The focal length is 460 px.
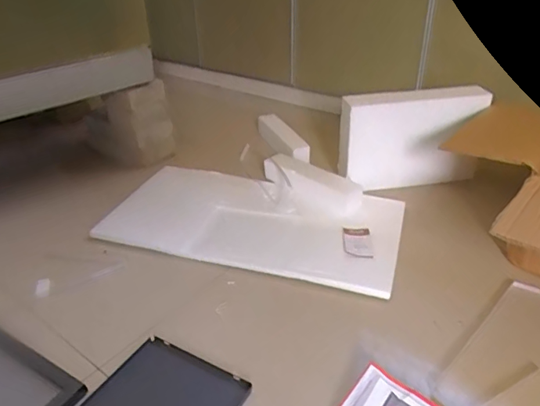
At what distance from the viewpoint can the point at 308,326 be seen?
0.66 m

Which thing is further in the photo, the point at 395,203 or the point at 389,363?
the point at 395,203

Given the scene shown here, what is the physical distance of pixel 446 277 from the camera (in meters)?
0.77

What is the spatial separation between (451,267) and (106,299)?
59.3cm

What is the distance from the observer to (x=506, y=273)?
2.566 feet

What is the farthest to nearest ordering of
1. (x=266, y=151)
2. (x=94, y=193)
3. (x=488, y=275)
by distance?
1. (x=94, y=193)
2. (x=266, y=151)
3. (x=488, y=275)

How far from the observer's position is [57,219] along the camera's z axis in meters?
1.42

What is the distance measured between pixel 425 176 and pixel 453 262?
0.27 metres

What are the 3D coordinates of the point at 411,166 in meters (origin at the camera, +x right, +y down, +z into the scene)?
(0.314, -0.080, 1.007)

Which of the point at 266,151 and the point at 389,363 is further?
the point at 266,151

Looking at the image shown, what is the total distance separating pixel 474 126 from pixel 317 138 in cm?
69.7

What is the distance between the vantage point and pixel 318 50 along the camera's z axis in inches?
54.30

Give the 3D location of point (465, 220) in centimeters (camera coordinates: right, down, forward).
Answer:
(39.1, 3.5, 90.9)

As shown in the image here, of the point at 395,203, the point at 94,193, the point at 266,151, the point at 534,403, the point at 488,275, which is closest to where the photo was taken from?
the point at 534,403

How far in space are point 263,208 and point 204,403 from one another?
451mm

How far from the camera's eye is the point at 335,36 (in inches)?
53.28

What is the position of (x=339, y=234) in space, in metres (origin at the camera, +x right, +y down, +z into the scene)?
(0.128, 0.059, 0.844)

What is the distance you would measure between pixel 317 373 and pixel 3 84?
811 millimetres

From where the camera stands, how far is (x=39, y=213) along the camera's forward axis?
1.41 meters

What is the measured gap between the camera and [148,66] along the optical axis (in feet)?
3.53

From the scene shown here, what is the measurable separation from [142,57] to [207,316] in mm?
632

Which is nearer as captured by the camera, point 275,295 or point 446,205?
point 275,295

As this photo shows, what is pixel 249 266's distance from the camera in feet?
2.59
